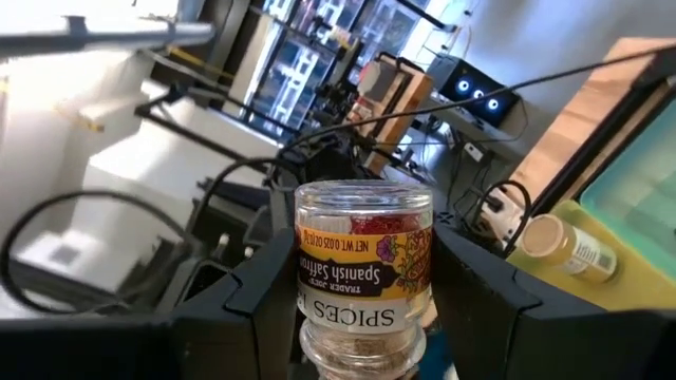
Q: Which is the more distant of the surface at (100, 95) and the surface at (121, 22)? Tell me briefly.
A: The surface at (100, 95) sits farther back.
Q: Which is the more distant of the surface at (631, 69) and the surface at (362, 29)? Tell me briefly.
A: The surface at (362, 29) sits farther back.
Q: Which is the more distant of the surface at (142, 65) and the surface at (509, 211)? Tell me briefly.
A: The surface at (142, 65) sits farther back.
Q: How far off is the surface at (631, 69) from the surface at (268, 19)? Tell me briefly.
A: My estimate is 3.63 meters.
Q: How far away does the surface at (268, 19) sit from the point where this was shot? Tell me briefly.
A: Somewhere near 3.57 meters.
